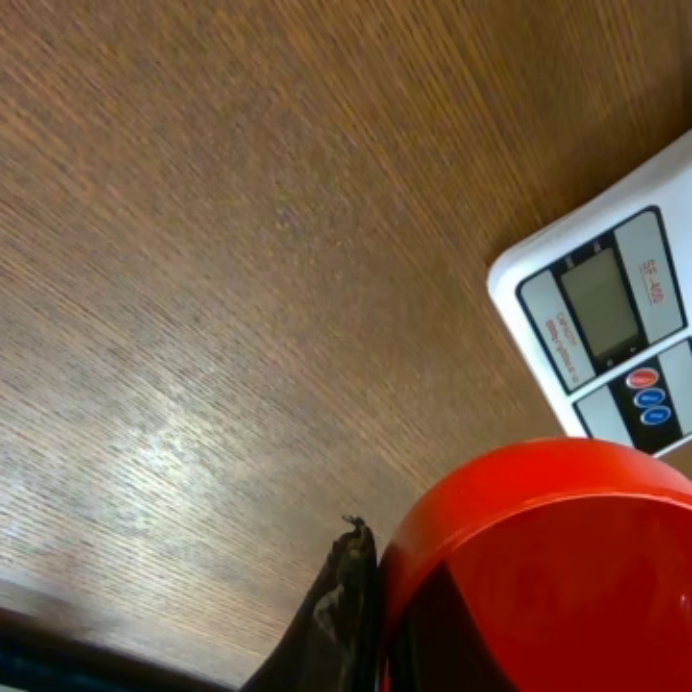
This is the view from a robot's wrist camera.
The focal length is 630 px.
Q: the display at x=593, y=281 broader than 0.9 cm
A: yep
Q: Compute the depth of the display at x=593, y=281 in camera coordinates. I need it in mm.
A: Maybe 224 mm.
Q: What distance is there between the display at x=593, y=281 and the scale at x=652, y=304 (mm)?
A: Around 32 mm, point to point.
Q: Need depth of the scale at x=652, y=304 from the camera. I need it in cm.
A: Approximately 23.9 cm.
